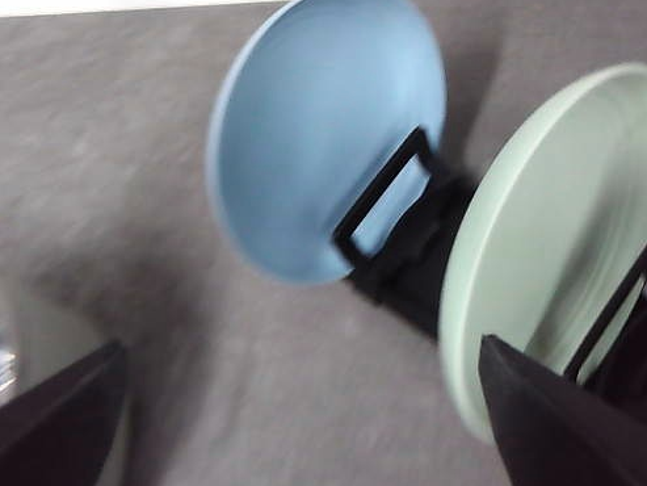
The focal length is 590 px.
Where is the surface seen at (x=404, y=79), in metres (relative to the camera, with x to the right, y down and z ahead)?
(0.059, -0.118, 0.427)

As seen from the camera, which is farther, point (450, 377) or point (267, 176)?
point (267, 176)

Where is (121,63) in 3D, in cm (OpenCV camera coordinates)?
(-23.3, -20.7, 67.2)

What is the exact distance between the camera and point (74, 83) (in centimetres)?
68.1

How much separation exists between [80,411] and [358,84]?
0.348 metres

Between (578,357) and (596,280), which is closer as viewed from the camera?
(578,357)

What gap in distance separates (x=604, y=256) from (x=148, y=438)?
348 mm

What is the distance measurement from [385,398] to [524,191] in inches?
7.85

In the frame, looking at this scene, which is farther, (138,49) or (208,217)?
(138,49)

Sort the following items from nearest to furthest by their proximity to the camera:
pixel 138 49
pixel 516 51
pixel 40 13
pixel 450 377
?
pixel 450 377 → pixel 516 51 → pixel 138 49 → pixel 40 13

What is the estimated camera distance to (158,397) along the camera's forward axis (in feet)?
1.548

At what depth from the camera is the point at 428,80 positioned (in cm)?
42.9

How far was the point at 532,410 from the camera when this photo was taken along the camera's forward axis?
104mm

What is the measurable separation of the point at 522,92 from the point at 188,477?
40.1cm

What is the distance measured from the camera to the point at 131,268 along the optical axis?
1.760ft

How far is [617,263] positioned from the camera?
374 millimetres

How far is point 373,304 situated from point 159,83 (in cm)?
36.0

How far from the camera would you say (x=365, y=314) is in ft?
1.487

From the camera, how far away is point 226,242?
520 millimetres

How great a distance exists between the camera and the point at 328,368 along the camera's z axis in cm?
44.3

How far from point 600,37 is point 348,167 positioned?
0.251 metres

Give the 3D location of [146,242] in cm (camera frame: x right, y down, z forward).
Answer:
(-16.4, -0.1, 54.5)

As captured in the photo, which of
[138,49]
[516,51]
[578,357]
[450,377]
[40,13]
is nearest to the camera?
[450,377]
